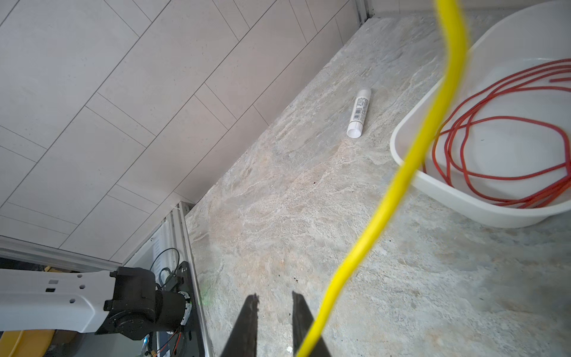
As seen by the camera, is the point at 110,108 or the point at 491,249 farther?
the point at 110,108

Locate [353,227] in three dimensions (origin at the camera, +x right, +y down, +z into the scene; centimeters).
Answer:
(11.8, 5.0, 30.1)

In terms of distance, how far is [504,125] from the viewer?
0.826 feet

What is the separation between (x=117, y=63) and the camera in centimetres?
40.8

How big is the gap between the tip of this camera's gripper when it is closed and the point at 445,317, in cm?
22.5

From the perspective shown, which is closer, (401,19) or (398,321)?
(398,321)

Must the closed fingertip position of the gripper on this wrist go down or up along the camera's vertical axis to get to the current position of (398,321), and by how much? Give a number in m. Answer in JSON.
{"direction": "down", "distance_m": 0.087}

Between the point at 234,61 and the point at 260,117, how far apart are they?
0.150 metres

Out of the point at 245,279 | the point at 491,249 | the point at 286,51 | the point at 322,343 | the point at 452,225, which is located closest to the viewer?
the point at 322,343

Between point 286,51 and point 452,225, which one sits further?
point 286,51

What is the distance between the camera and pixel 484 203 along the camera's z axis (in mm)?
182

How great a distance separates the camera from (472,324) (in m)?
0.197

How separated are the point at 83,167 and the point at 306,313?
2.025 feet

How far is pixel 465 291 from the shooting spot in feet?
0.689

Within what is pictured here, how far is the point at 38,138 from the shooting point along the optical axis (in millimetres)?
414

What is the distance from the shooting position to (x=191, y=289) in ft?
1.377

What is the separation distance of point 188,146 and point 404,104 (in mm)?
506

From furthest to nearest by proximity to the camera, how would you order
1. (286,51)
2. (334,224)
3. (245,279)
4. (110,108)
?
1. (286,51)
2. (110,108)
3. (245,279)
4. (334,224)

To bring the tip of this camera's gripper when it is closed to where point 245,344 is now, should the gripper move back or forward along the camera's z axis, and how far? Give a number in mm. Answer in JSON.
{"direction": "back", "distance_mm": 31}

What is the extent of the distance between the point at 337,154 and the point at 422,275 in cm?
22.0

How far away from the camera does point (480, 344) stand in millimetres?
189

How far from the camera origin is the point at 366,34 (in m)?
0.495

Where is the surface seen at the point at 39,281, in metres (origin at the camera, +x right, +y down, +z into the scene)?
(-0.296, 0.104, 0.250)

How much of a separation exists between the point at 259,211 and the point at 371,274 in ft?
0.770

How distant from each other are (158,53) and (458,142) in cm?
56.3

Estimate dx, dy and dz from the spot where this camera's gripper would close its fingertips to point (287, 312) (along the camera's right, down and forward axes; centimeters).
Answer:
(1.9, 11.7, 20.5)

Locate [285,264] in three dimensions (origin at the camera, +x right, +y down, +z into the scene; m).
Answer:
(0.016, 0.113, 0.336)
